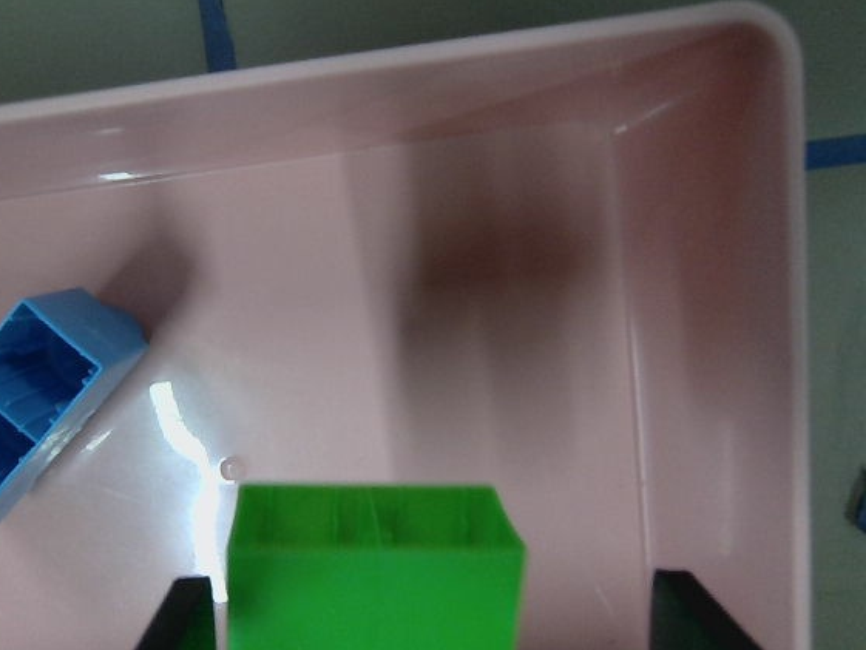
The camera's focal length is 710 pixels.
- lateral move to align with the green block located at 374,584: left 12 mm
